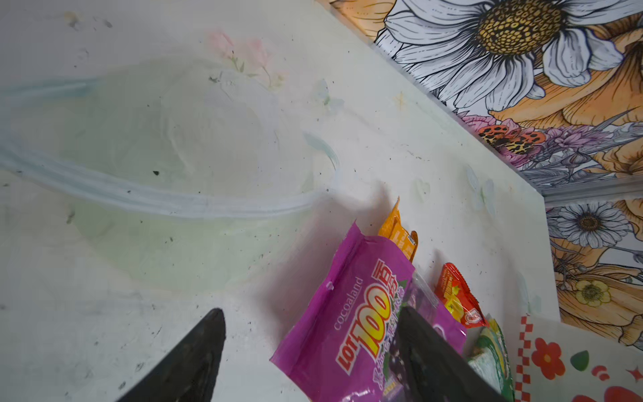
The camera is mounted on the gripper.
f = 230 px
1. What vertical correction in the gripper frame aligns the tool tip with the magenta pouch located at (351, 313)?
62 millimetres down
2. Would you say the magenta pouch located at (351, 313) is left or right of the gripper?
right
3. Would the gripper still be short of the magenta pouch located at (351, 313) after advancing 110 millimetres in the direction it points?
no
